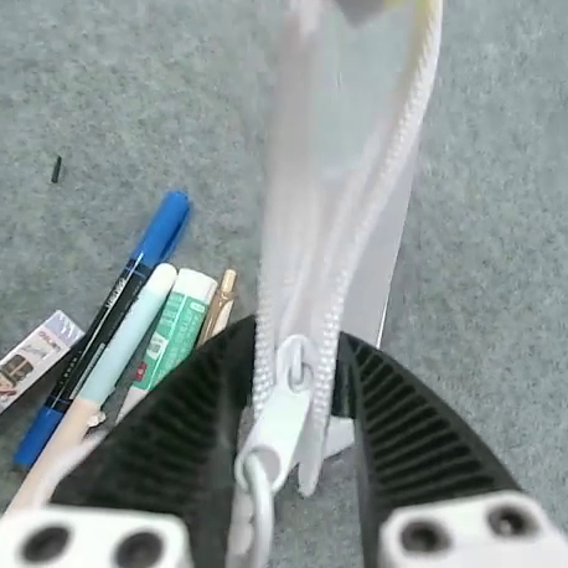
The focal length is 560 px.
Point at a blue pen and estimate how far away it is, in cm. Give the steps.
Pixel: (158, 244)
Edge pixels: (20, 465), (186, 195)
Span in the image = sqrt((186 - 20)**2 + (465 - 195)**2) = 317 px
Actual span ~ 13.6 cm
Distance = focal length * actual span / span in the image = 560 * 13.6 / 317 = 24.0 cm
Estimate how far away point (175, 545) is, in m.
0.07
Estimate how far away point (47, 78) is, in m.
0.26
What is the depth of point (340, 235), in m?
0.12
